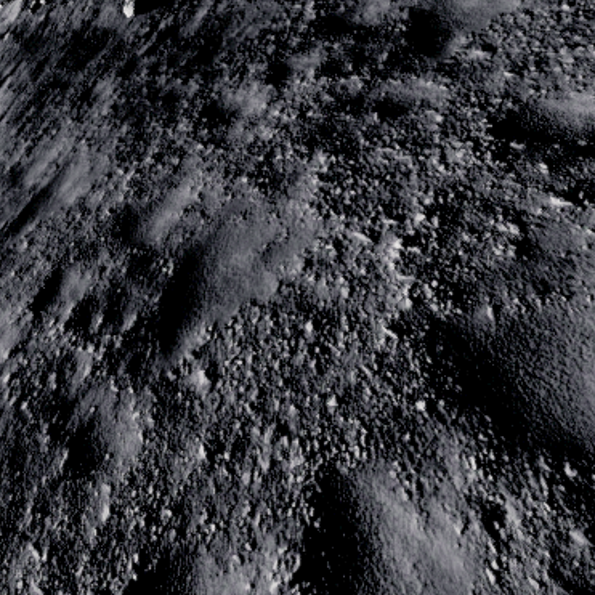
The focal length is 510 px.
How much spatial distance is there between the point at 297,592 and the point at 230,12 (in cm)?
929

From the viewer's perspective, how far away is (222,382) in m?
3.67

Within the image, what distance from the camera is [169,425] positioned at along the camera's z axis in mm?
3599

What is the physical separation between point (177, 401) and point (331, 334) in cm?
120

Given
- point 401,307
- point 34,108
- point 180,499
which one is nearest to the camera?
point 180,499

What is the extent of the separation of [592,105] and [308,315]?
2.67m

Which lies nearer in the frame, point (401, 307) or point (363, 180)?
point (401, 307)

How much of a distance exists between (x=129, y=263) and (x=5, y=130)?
7.39 m

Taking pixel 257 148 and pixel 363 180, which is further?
pixel 257 148

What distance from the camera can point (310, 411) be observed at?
3.27 m

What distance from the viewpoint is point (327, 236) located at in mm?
4221

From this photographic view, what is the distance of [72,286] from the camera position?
208 inches

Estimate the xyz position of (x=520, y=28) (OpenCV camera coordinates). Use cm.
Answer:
(217, -268, 510)

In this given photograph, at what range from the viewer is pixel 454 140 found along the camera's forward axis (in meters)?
4.38

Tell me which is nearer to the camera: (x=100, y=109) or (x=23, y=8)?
(x=100, y=109)

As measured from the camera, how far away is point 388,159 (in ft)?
14.9

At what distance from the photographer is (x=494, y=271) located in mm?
3416

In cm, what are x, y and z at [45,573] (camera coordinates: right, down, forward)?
(-158, 169, 322)

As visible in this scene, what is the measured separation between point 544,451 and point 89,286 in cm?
422

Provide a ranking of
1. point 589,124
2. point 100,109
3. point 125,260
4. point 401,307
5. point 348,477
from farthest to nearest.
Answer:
point 100,109
point 125,260
point 589,124
point 401,307
point 348,477

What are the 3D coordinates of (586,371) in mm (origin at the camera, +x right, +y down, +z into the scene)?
(1419, 341, 2848)

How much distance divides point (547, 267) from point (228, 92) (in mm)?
5212

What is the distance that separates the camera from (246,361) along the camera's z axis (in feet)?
12.2
